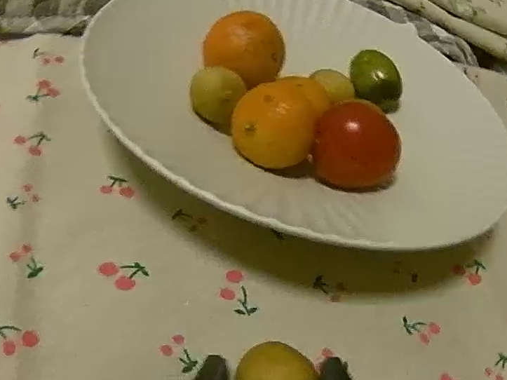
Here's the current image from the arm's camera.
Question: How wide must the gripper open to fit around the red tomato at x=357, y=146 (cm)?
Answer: 3.7 centimeters

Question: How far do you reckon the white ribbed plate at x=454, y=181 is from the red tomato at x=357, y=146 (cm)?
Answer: 5.7 centimeters

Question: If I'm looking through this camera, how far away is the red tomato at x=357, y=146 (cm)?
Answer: 20.8 centimeters

